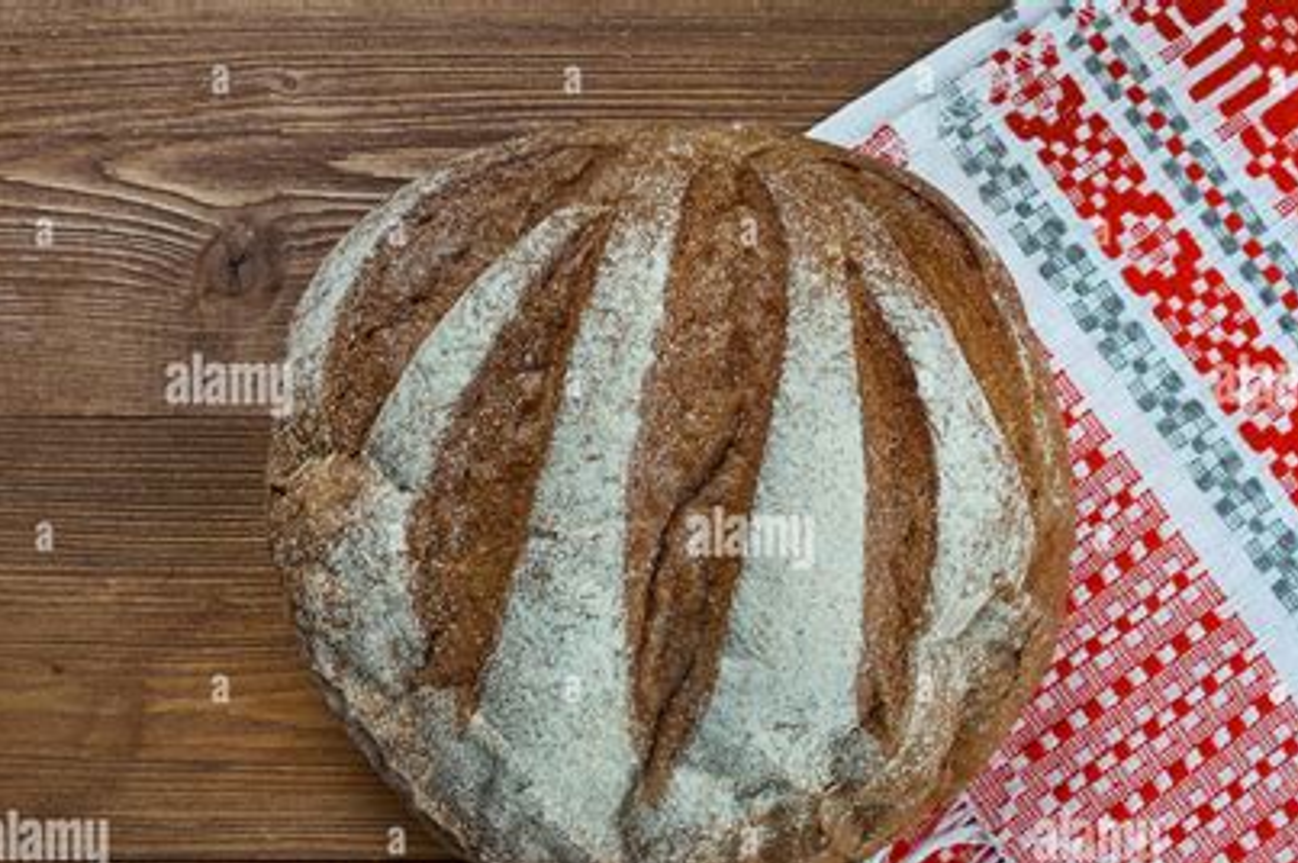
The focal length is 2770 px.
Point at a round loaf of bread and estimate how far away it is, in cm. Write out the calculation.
Location: (671, 507)
Edge pixels: (368, 217), (961, 784)
Apparent size = √((961 − 368)² + (784 − 217)²) = 820 px
True size ≈ 23.0 cm
Depth = focal length × true size ÷ apparent size = 2770 × 23.0 ÷ 820 = 77.7 cm
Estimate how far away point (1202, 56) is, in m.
0.895
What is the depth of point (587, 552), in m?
0.764
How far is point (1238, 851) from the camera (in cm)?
89.3
